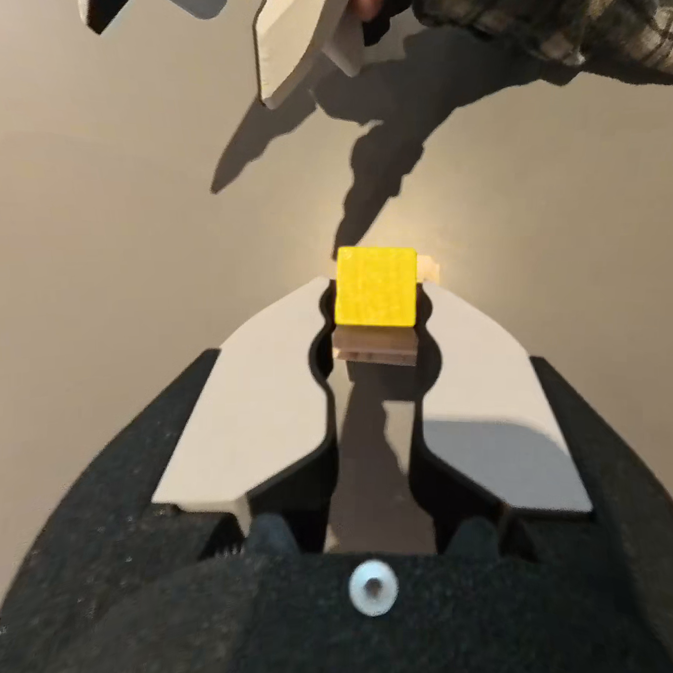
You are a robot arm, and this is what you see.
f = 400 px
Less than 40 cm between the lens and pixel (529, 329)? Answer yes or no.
Yes.
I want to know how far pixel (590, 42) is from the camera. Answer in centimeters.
Maybe 22.3 cm.
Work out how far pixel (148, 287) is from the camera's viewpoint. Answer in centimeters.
Estimated at 27.2 cm.
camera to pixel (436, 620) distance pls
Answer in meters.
Somewhere near 0.048 m.
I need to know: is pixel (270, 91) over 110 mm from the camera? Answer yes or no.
Yes.
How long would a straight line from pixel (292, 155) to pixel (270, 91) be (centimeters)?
About 12.9 cm, straight-line.
